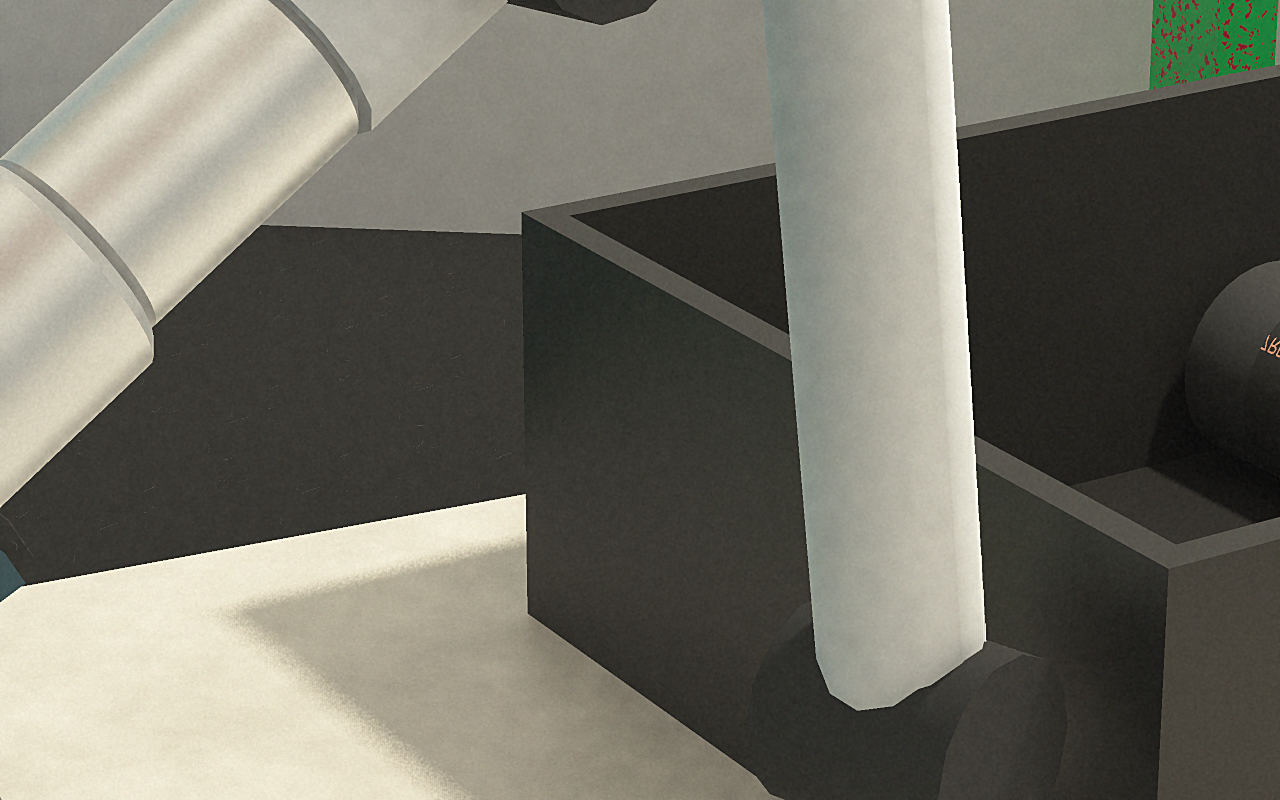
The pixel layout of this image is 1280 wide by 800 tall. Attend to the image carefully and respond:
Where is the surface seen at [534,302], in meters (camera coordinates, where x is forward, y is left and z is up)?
(1.535, 0.041, 0.038)

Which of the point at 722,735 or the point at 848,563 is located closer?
the point at 848,563

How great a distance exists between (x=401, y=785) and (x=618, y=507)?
14.0 centimetres

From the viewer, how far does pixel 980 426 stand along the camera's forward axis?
1.669 metres

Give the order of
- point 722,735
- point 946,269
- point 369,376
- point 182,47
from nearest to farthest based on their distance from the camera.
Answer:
1. point 182,47
2. point 946,269
3. point 722,735
4. point 369,376

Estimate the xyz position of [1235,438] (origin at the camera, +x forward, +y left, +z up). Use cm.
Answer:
(169.0, -25.4, -1.6)

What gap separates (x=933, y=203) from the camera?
1.146 meters

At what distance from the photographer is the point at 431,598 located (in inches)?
63.23

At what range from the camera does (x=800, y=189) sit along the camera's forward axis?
1.148m

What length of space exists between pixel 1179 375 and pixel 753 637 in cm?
35.4

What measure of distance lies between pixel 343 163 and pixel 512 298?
11.55 inches

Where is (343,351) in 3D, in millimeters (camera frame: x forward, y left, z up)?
(3823, 286, 47)

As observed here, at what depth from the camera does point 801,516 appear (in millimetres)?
1393

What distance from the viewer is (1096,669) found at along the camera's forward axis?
125.5 centimetres

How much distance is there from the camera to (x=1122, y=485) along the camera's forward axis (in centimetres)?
170.6

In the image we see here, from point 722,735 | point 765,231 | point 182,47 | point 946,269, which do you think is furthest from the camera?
point 765,231

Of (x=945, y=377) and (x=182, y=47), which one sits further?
(x=945, y=377)

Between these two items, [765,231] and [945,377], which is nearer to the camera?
[945,377]

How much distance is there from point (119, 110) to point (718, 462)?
59.8cm

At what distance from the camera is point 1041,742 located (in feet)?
4.082

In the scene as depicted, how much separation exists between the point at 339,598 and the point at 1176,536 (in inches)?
13.77

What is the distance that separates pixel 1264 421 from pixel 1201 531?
54 mm

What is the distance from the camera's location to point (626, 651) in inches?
60.06
